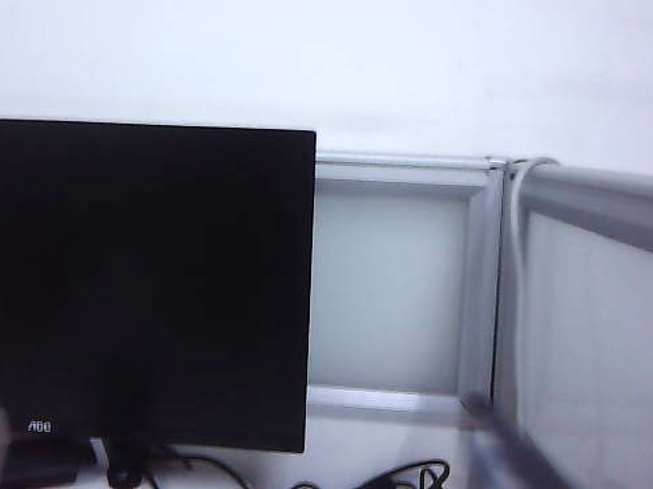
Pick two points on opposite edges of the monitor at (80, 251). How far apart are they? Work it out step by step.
Physical size ≈ 32.0 cm
Edge pixels: (73, 437), (86, 122)
Size in the image = sqrt((86 - 73)^2 + (437 - 122)^2) = 315 px
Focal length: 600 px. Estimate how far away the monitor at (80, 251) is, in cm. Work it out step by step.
Distance = focal length * physical size / size in the image = 600 * 32.0 / 315 = 61.0 cm
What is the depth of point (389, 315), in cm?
73.4
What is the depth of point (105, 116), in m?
0.741
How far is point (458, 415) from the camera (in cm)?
71.2
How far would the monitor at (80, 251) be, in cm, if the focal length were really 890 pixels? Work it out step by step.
Distance = focal length * physical size / size in the image = 890 * 32.0 / 315 = 90.4 cm
